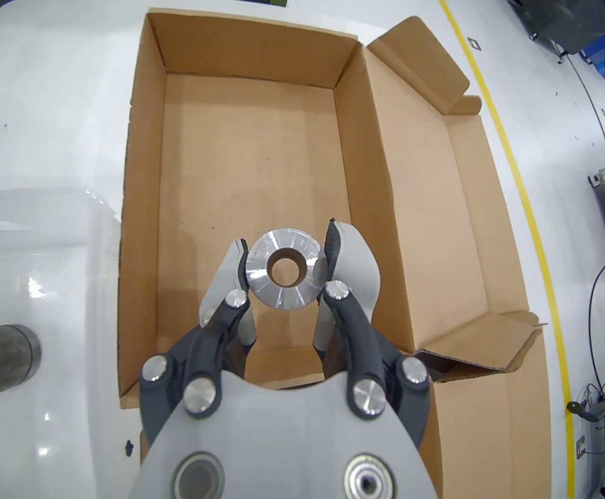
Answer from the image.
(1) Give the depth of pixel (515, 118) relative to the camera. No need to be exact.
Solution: 146 centimeters
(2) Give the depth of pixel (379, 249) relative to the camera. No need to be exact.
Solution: 22 centimeters
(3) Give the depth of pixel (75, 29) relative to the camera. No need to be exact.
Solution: 23 centimeters
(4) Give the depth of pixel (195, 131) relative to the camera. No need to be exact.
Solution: 24 centimeters
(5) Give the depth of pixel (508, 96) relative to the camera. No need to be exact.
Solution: 150 centimeters
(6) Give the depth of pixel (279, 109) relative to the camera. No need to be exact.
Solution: 27 centimeters
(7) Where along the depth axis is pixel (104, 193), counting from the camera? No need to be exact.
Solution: 21 centimeters
